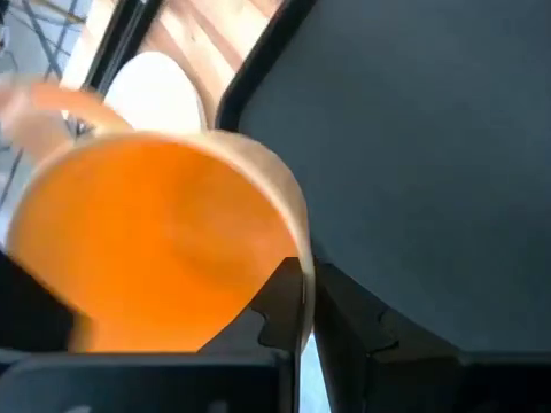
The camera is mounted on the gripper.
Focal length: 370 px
Input: Say whether pixel 524,340 is located less than 20 centimetres from the camera that shot this.
Output: Nope.
Input: Report the depth value at pixel 417,219. Tell me briefly.
Output: Somewhere near 32.9 centimetres.
Input: Distance between pixel 406,257 and the mug at 161,234 please
Tell me briefly.
Output: About 25.0 centimetres, straight-line.
Input: What distance separates the mug at 161,234 from the camera? Tell me briefly.
Output: 15.0 centimetres from the camera.
Input: Seen from the camera, which is farther off, pixel 442,274 or pixel 327,357? Answer in a sentence.
Output: I'd go with pixel 442,274.
Input: What distance is pixel 406,257 from the camera at? Answer in a sentence.
Output: That's 33.6 centimetres.
